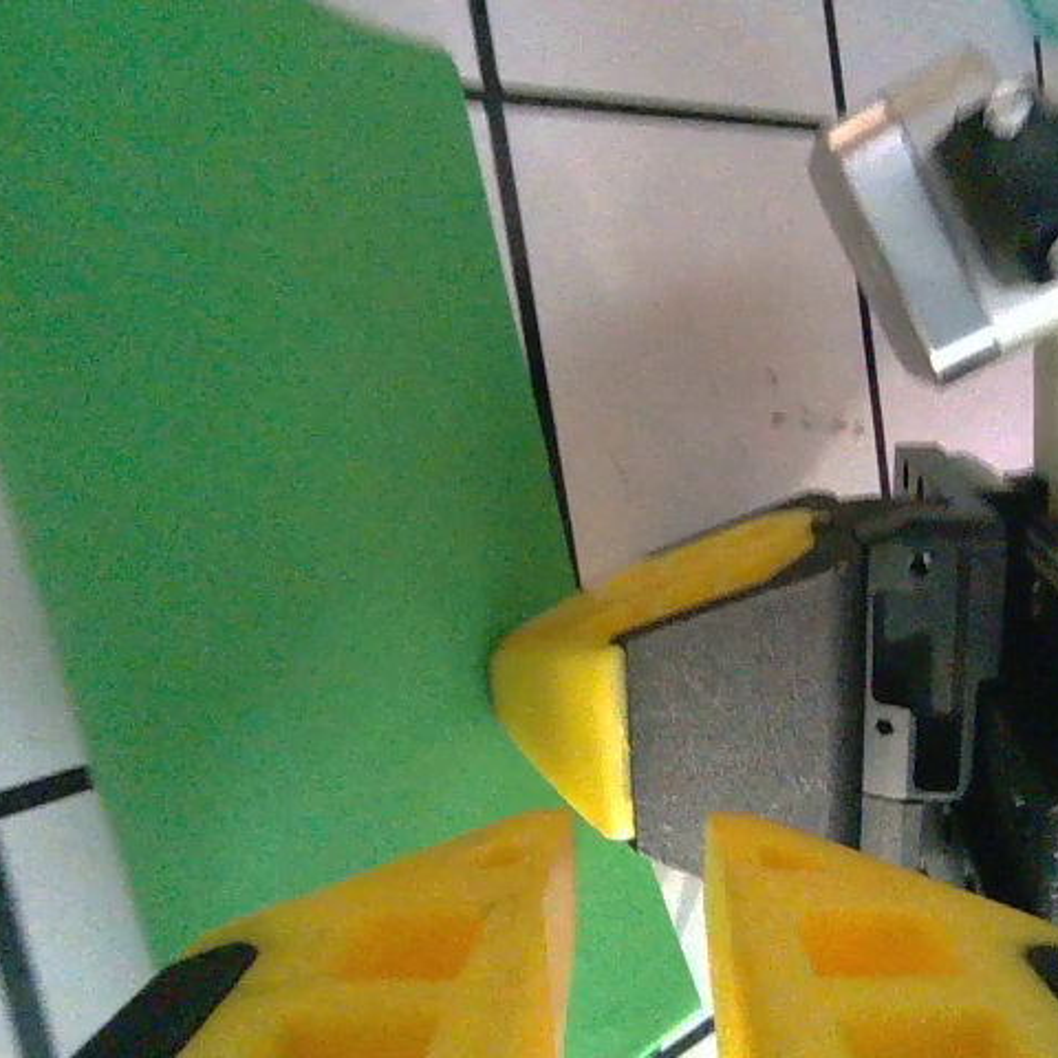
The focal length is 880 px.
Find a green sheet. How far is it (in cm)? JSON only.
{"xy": [210, 221], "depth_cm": 13.2}
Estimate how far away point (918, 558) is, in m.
0.124
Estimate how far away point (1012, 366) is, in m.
0.265
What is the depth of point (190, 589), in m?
0.132
